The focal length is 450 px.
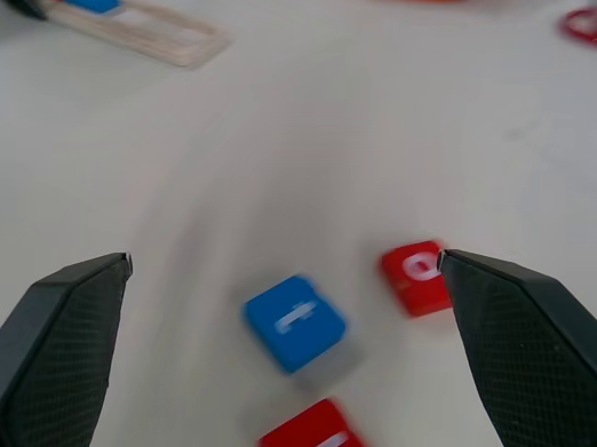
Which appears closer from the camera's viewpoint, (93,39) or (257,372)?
(257,372)

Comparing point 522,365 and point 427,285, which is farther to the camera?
point 427,285

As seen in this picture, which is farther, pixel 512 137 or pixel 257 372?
pixel 512 137

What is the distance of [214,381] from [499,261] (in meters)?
0.110

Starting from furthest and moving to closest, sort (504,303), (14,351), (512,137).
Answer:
(512,137)
(504,303)
(14,351)

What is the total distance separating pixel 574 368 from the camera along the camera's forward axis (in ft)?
0.209

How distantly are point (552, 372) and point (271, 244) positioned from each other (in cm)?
14.9

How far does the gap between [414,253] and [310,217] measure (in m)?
0.052

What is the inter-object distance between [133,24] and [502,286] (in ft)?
1.119

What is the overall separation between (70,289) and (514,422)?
7.7cm

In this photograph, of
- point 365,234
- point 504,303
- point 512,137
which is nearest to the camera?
point 504,303

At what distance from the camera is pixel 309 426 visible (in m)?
0.145

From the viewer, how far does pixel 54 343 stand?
0.062m

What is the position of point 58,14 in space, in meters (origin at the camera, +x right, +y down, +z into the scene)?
(-0.185, -0.162, 0.333)

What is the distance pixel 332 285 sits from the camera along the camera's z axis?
0.195 m

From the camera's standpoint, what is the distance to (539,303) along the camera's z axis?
0.072 m

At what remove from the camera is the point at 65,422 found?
6.5cm

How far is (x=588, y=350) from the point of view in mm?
64

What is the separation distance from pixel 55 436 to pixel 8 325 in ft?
0.058

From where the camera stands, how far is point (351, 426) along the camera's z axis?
5.76 inches

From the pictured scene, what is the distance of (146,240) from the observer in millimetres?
201

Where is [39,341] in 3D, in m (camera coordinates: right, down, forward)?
(-0.036, 0.016, 0.060)

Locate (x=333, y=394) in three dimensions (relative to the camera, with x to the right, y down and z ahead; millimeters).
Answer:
(12, 62, 163)
